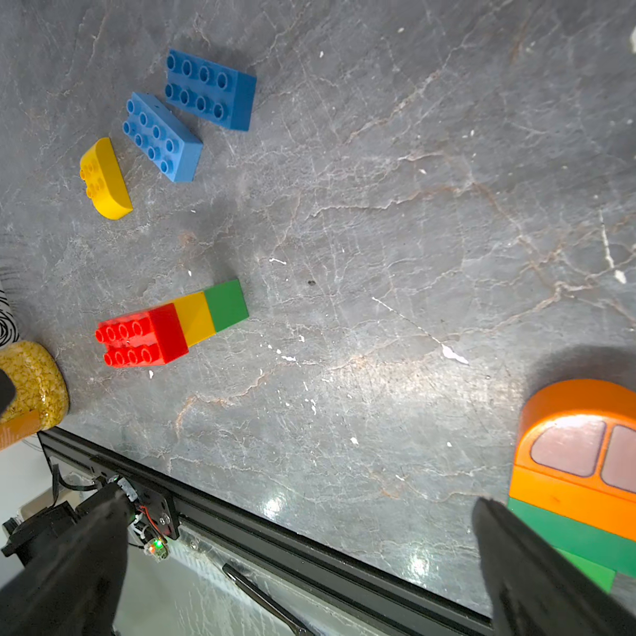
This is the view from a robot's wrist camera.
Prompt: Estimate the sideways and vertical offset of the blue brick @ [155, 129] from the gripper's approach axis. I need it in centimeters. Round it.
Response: Shift 11 cm to the left and 9 cm up.

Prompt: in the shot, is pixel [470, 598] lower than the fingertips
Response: Yes.

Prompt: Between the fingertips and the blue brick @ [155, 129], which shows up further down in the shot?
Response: The fingertips are further down in the shot.

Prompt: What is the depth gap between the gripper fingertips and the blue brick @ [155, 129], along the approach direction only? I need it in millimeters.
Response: Around 235 mm forward.

